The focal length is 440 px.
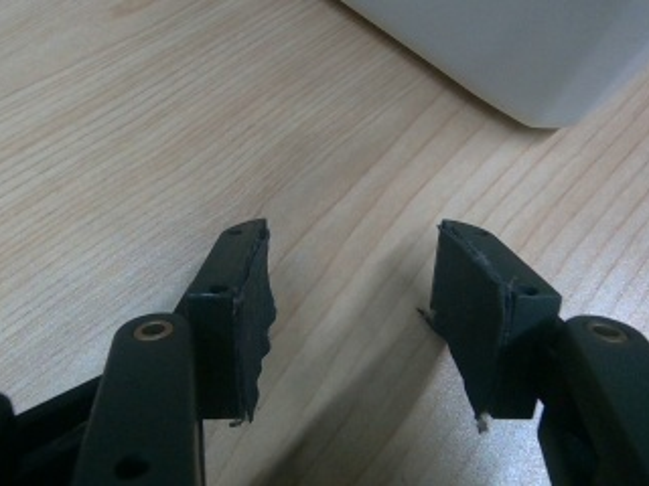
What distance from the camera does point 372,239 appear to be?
0.117 meters

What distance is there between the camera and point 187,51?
14.2 cm

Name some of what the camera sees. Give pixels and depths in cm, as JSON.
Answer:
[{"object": "box", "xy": [532, 51], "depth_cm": 10.9}]

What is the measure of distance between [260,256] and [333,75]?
0.078 m

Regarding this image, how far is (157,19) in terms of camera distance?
14.8cm

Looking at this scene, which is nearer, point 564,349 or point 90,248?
point 564,349

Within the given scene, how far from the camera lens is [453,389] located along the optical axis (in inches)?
4.02

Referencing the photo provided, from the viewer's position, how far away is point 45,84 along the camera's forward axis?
0.445ft

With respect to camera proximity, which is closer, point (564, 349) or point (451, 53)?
point (564, 349)

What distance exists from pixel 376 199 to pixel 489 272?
52 millimetres

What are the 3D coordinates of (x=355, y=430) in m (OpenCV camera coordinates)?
(0.007, 0.042, 0.098)

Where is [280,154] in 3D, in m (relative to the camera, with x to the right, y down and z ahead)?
(-0.013, -0.025, 0.127)

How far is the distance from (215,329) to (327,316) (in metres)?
0.042

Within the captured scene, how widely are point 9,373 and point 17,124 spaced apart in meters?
0.075

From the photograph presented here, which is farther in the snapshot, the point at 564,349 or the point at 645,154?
the point at 645,154

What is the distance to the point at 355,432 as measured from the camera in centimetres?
9.8

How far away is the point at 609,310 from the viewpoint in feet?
0.363

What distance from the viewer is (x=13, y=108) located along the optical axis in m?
0.131
